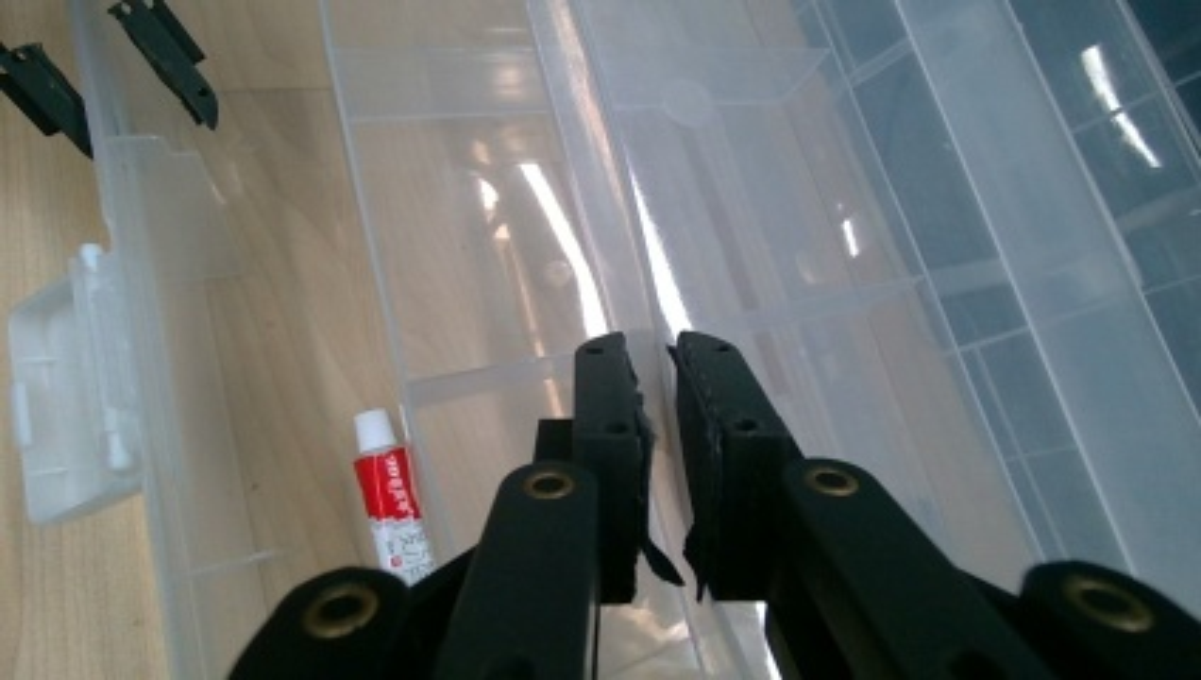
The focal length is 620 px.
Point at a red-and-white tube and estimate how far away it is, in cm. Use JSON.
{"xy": [389, 491], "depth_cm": 24.2}
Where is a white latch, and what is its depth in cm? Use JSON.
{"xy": [66, 395], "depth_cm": 18.7}
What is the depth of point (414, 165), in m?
0.310
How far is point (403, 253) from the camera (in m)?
0.295
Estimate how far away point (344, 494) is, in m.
0.256
